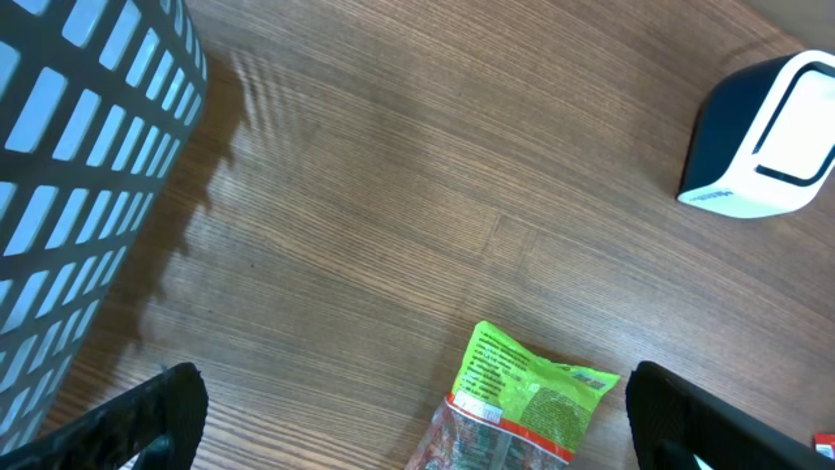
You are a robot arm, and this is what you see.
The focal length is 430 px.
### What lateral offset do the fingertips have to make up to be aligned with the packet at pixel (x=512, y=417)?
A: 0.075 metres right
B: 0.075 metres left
A

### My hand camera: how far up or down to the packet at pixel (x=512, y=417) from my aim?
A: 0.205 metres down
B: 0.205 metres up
A

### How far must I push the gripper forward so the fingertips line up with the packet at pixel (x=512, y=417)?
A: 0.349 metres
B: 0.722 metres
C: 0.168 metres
C

